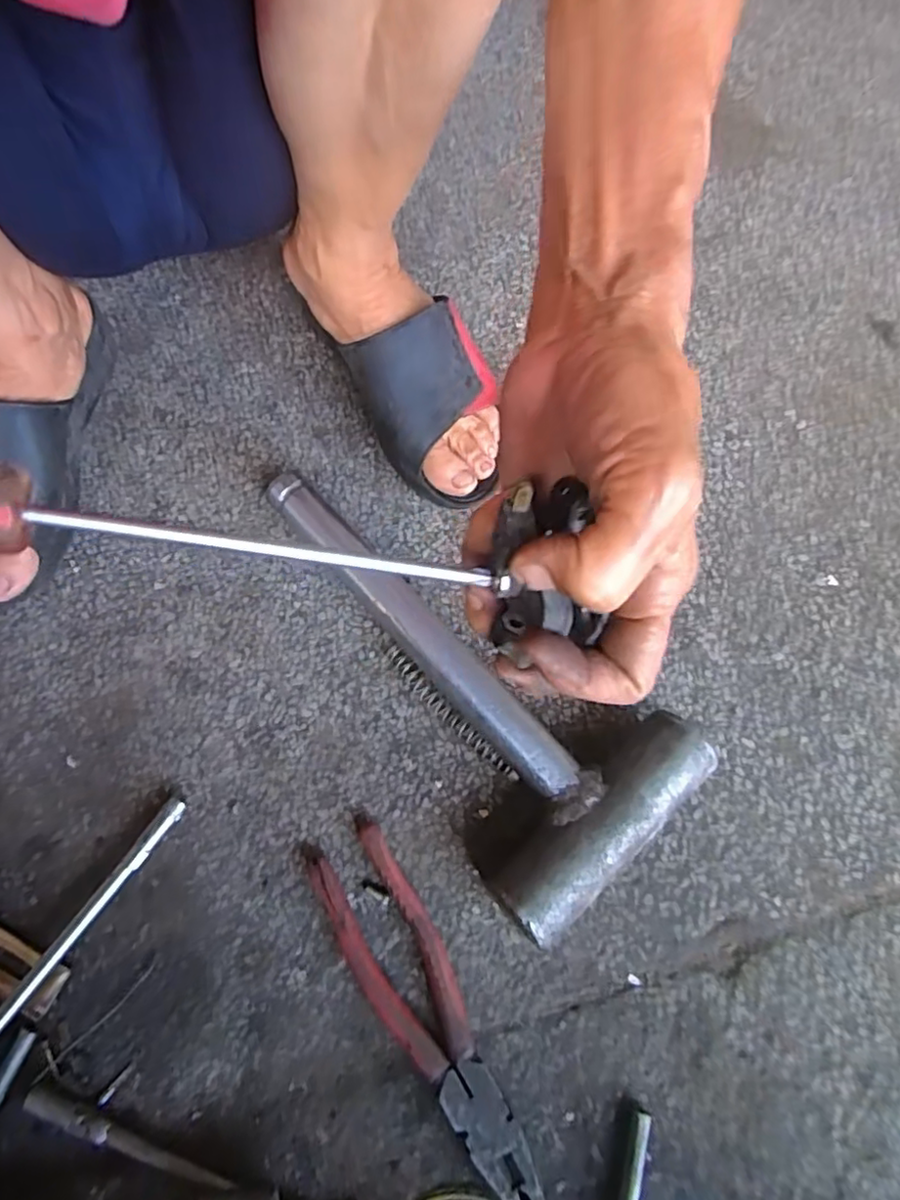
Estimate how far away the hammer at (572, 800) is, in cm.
38.2
